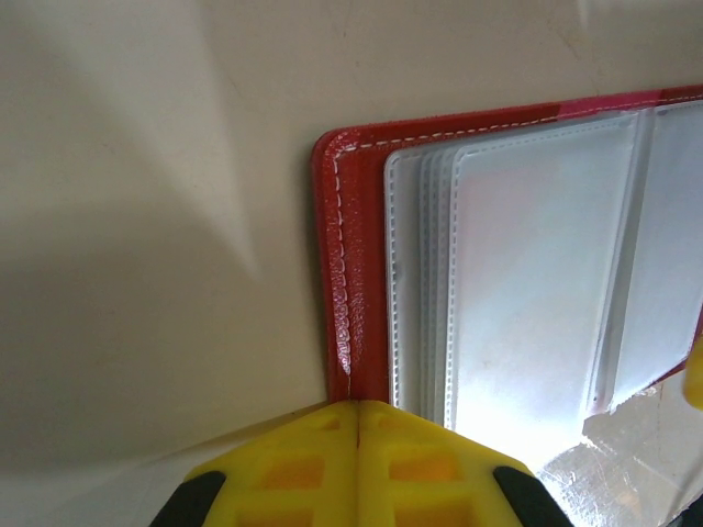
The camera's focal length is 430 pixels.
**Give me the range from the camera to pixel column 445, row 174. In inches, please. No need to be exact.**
3 in.

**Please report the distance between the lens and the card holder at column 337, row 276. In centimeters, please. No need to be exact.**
Estimated at 8 cm.

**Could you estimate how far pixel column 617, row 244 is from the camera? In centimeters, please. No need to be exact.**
About 11 cm from the camera.

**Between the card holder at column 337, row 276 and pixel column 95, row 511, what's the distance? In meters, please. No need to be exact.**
Just about 0.06 m.

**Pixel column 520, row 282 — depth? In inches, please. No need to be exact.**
4 in.

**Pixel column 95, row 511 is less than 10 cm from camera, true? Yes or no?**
yes

